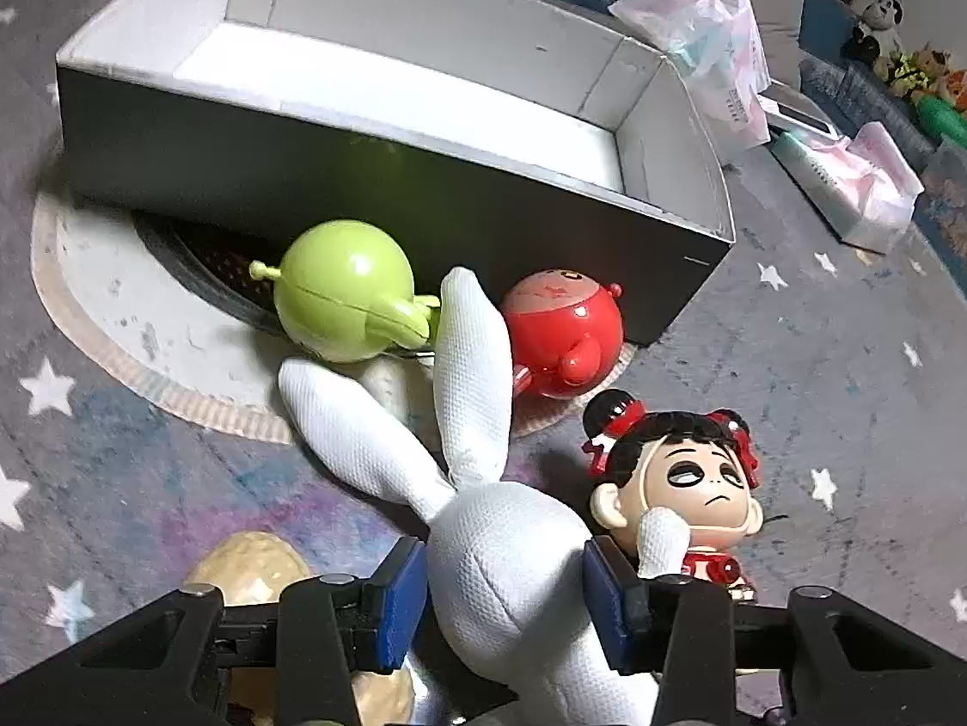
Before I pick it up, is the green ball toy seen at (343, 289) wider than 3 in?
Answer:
no
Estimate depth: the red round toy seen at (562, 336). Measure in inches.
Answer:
That's 8.7 in.
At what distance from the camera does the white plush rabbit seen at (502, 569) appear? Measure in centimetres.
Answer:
It's about 15.1 cm away.
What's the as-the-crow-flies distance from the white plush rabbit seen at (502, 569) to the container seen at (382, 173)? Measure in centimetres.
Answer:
They're about 14.4 cm apart.
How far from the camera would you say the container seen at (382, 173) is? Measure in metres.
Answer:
It's about 0.215 m away.
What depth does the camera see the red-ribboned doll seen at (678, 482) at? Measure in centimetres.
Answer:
The depth is 19.3 cm.
